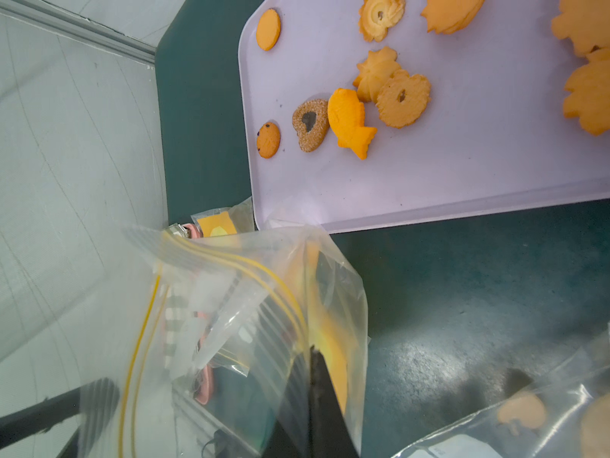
Prompt: Tell me how far into the scene the spot at <447, 341> sits, measured from the camera. No need to be exact.
Response: 200 mm

Prompt: I need the depth offset of the spot at <38, 112> relative to the spot at <550, 227>, please. No need to be exact.
Response: 325 mm

Prompt: Which is the far one, the spot at <5, 308> or the spot at <366, 444>?
Response: the spot at <5, 308>

Prompt: Range to the spot at <289, 379>? No need to be exact.
Response: 83 mm

Prompt: At what distance from the camera does the spot at <220, 220> appear? No need to be exact.
Response: 405 mm

